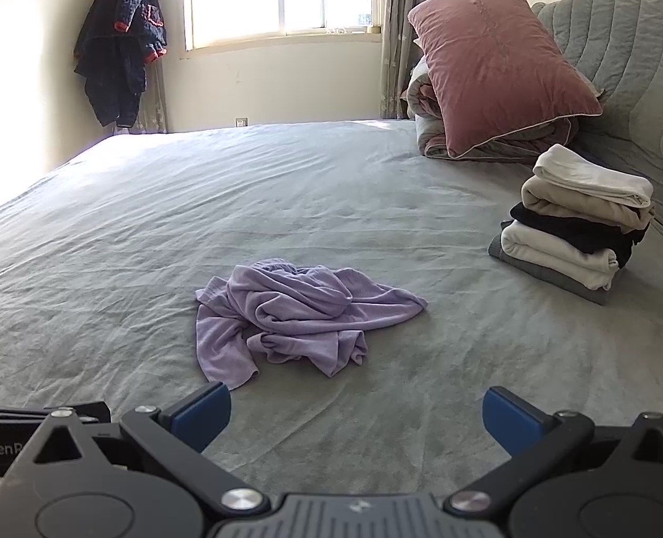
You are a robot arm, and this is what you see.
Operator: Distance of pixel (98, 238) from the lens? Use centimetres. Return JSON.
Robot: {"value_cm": 69.6}
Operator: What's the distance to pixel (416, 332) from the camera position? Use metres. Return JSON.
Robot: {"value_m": 0.419}
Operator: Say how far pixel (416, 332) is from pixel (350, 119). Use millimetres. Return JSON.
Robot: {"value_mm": 2430}
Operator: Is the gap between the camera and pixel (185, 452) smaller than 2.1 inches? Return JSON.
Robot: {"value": false}
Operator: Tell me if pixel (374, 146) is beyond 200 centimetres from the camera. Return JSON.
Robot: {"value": false}
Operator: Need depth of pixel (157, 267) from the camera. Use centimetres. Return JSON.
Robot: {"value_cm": 58.3}
